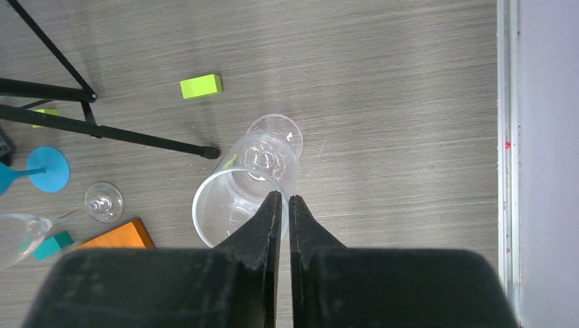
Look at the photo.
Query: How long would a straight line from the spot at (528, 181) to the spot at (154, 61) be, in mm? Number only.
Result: 551
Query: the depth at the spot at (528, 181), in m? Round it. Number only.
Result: 0.40
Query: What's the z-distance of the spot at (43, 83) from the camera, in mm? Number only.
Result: 452
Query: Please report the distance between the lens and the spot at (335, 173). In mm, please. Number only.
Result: 426
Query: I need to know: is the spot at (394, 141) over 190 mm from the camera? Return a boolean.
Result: True
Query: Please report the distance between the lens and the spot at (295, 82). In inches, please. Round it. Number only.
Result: 16
